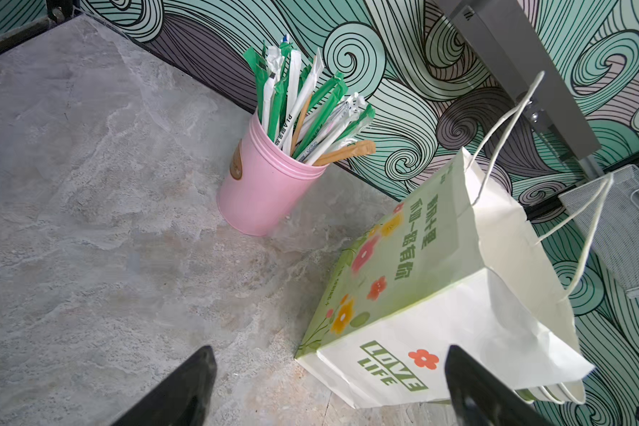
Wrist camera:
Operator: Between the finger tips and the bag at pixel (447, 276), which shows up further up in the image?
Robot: The bag at pixel (447, 276).
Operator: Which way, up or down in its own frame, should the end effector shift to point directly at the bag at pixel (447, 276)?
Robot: Down.
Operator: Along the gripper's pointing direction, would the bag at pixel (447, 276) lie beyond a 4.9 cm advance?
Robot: Yes.
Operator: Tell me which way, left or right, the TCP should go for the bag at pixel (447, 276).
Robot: Right.
